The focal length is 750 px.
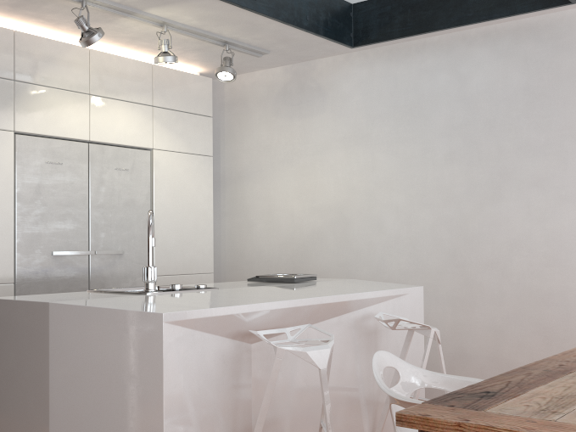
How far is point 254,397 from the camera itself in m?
3.41

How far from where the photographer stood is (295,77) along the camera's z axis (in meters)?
5.75

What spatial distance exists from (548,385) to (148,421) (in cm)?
149

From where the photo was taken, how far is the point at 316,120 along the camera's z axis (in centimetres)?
562

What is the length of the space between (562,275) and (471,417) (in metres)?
3.07

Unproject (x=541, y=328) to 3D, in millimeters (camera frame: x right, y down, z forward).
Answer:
(1528, 676, 4588)

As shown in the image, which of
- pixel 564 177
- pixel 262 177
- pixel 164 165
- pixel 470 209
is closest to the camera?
pixel 564 177

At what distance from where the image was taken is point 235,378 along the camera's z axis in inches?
129

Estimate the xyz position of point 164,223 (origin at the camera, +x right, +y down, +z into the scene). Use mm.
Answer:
(-904, 56, 5456)

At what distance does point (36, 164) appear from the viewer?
462cm

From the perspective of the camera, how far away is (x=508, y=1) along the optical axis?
15.2 feet

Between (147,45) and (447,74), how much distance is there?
2.04m

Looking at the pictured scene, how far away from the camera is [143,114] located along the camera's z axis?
533 cm

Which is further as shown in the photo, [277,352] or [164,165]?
[164,165]

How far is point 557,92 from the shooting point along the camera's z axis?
4.57m

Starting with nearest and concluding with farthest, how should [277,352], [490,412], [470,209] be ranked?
[490,412], [277,352], [470,209]

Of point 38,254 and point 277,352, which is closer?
point 277,352

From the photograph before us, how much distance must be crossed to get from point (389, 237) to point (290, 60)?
5.06ft

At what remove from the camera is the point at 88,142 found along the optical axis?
4986 millimetres

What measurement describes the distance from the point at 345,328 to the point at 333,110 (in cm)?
210

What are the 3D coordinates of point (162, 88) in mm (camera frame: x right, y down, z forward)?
(-919, -931, 5487)

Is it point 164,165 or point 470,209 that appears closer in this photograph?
point 470,209

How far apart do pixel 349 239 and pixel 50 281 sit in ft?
6.85
